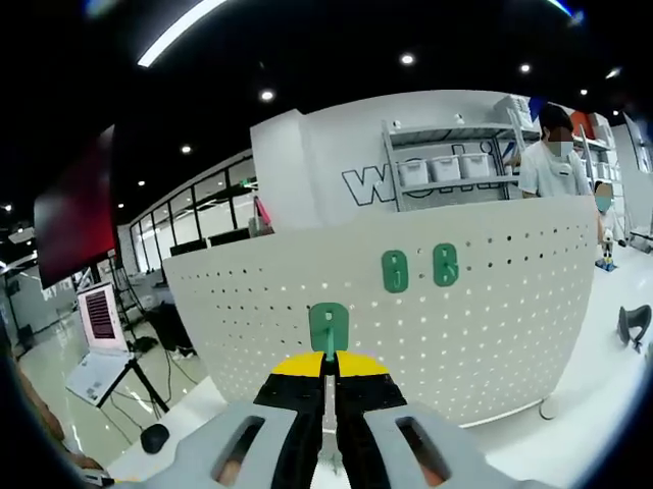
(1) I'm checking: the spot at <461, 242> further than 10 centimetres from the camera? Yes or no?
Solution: yes
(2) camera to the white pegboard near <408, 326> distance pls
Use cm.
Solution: It's roughly 21.7 centimetres from the lens.
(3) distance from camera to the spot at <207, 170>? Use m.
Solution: 3.580 metres or so.
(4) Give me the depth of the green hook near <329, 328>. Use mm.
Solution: About 133 millimetres from the camera.
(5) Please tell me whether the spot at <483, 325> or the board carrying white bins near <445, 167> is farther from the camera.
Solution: the board carrying white bins near <445, 167>
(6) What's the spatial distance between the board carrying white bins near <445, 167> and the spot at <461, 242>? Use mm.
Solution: roughly 1956 millimetres
